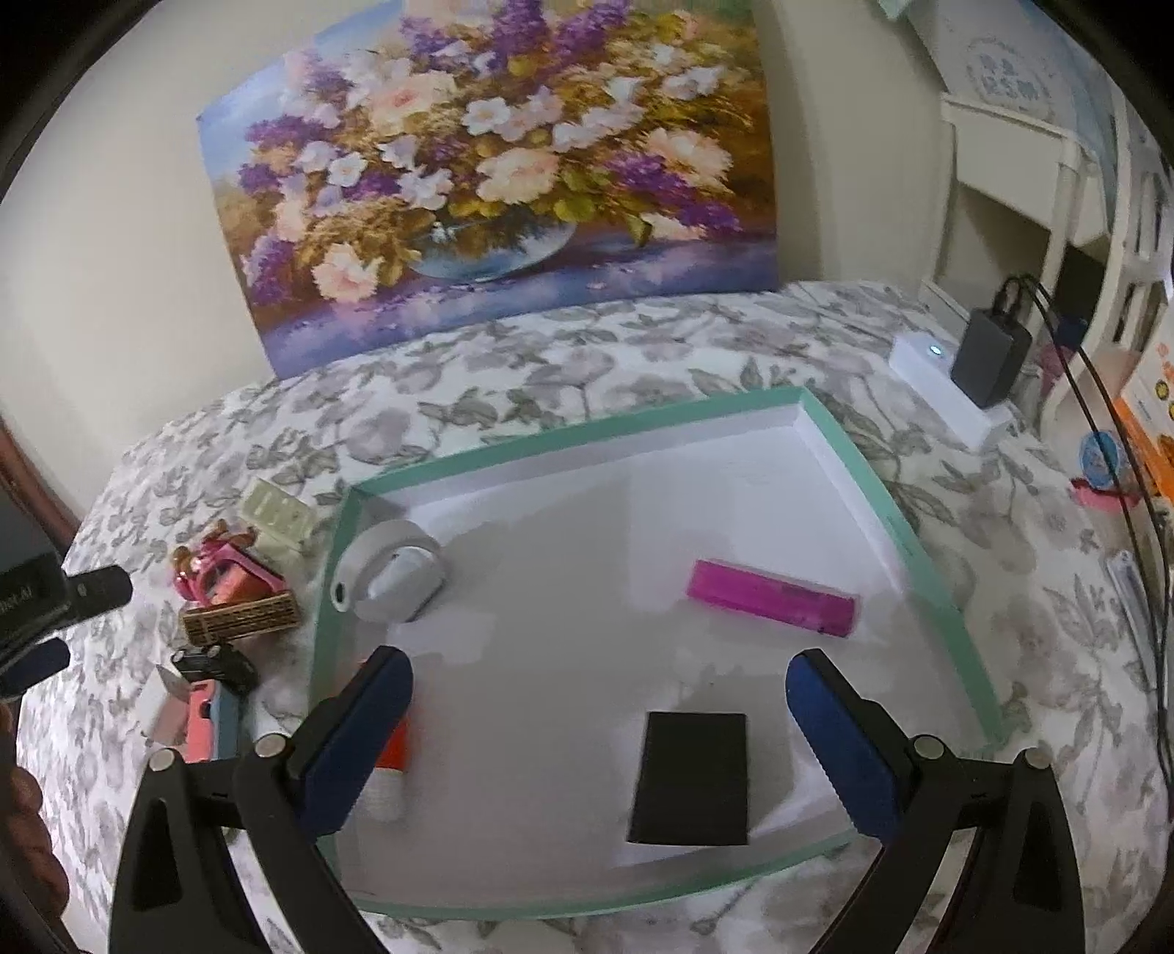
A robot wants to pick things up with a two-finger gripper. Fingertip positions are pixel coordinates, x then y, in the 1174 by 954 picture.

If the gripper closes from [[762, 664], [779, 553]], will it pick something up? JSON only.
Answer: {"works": true}

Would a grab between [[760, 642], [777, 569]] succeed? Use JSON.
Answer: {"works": true}

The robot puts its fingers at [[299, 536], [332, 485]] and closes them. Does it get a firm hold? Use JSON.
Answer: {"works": false, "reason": "finger_hits_object"}

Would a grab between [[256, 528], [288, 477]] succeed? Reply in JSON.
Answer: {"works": false, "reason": "slips"}

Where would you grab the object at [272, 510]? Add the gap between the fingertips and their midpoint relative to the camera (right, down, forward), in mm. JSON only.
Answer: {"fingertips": [[270, 556], [304, 493]], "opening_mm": 52, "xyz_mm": [-202, 4, 247]}

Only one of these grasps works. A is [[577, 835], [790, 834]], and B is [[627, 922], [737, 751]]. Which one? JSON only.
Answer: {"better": "A", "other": "finger_hits_object"}

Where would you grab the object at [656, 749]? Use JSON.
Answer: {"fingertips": [[609, 781], [766, 778]]}

